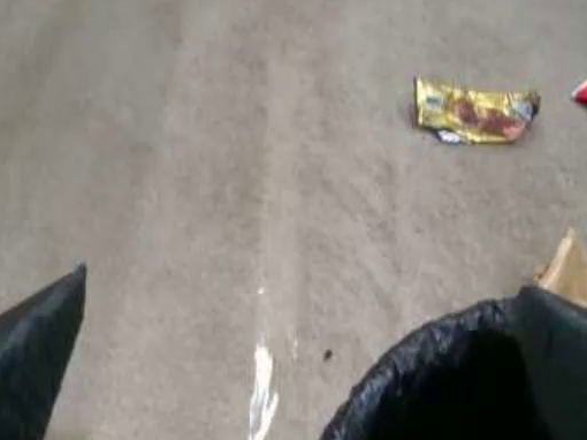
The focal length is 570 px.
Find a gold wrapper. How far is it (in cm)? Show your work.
Pixel: (465, 116)
Opposite edges: (417, 108), (531, 121)
Span in the image = √((531 - 417)² + (121 - 108)²) = 115 px
Actual span ≈ 16.5 cm
Depth = focal length × actual span / span in the image = 570 × 16.5 / 115 = 81.8 cm
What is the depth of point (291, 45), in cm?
86.0
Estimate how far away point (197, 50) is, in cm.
82.6
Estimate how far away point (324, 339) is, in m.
0.58
